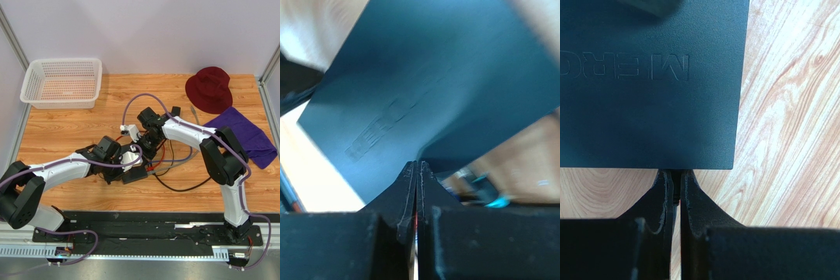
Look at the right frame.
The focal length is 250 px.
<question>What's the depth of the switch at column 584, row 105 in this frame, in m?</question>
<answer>0.110</answer>
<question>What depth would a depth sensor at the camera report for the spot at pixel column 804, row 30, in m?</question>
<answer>0.136</answer>
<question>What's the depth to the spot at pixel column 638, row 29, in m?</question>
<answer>0.103</answer>
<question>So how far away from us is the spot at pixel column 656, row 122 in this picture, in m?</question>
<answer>0.116</answer>
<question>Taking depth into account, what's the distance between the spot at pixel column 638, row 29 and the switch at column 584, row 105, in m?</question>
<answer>0.041</answer>
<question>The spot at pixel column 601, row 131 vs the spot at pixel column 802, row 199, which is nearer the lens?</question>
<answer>spot at pixel column 601, row 131</answer>
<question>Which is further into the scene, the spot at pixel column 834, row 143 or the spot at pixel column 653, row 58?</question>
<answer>spot at pixel column 834, row 143</answer>
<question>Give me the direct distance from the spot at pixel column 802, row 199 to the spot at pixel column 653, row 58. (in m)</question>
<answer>0.130</answer>
